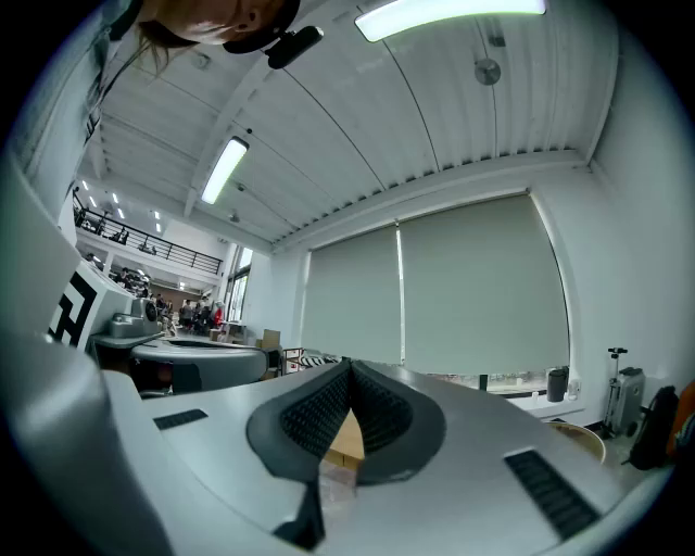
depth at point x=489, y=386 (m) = 1.3
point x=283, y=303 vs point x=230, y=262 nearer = point x=283, y=303
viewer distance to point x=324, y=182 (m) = 2.2
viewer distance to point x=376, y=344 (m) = 2.1
